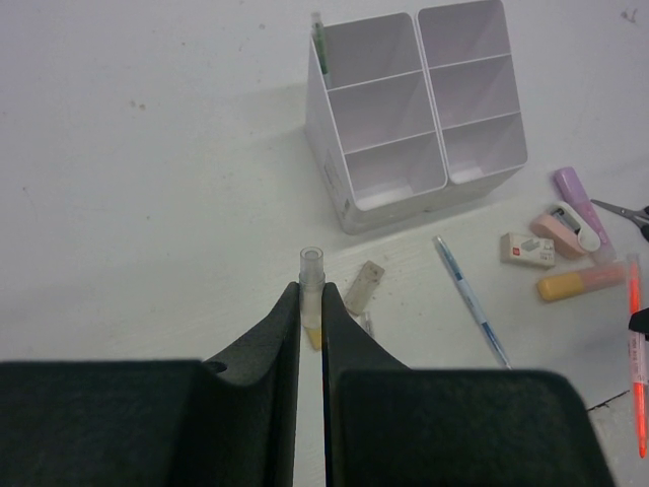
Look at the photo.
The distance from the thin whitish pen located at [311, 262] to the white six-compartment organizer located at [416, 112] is twelve inches.
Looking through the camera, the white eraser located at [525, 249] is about sixteen inches away.
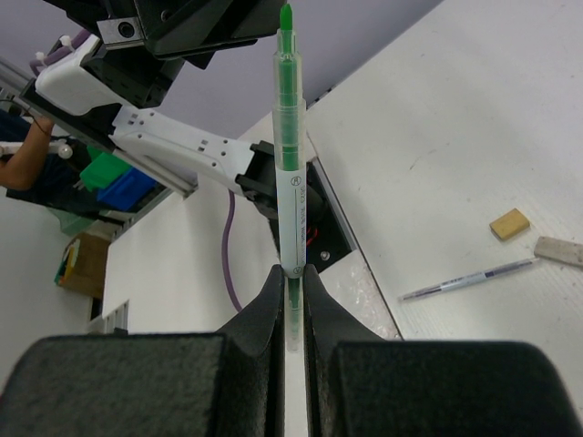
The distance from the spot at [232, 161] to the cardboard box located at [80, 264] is eighty-four inches.
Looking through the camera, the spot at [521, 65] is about eighteen inches away.
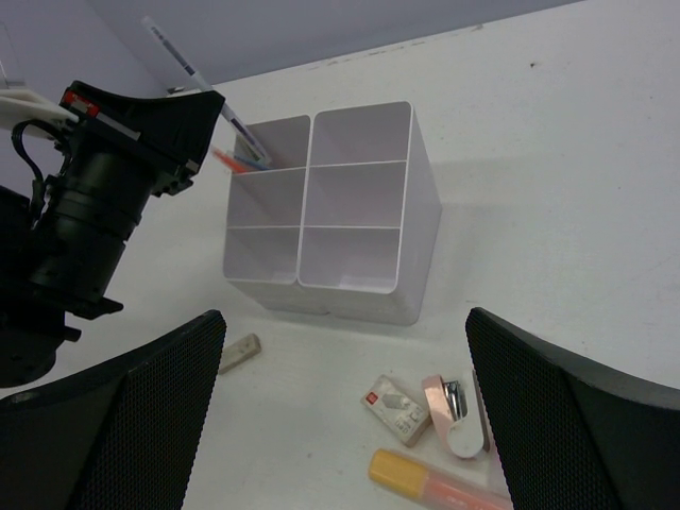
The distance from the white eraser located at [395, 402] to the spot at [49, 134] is twelve inches.
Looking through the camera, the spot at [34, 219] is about ten inches away.
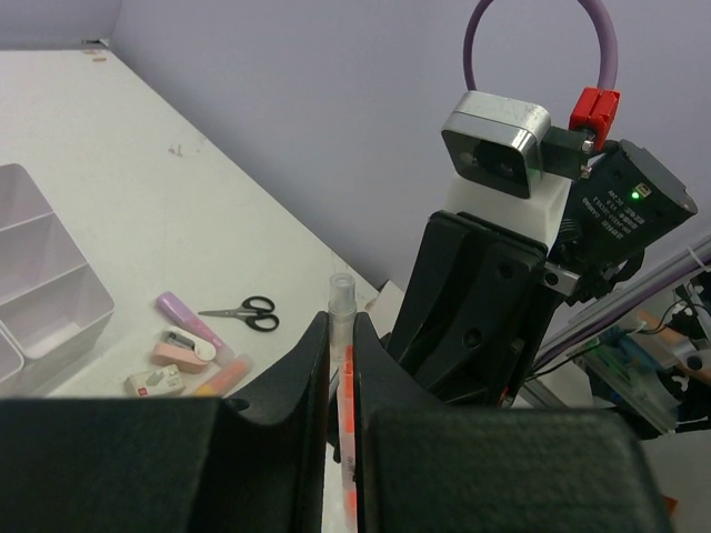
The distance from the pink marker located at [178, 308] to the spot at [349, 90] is eighteen inches.
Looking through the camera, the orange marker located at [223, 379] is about twenty inches away.
